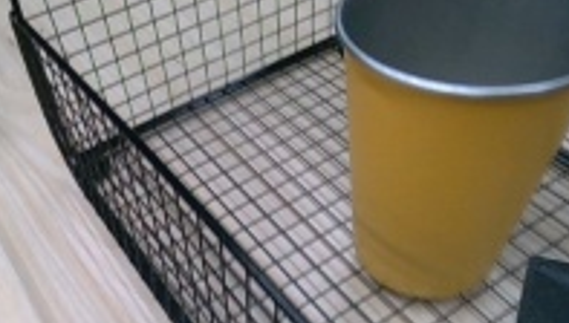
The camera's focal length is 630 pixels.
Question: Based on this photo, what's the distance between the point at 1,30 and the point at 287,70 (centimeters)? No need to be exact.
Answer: Around 23 cm, point to point.

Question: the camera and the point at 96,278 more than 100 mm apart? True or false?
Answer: True

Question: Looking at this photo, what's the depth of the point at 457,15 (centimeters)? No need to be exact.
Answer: Estimated at 26 cm.

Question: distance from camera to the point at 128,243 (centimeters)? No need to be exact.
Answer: About 29 cm.

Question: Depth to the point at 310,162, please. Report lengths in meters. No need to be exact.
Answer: Estimated at 0.34 m.

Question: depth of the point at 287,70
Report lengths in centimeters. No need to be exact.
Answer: Close to 41 cm.

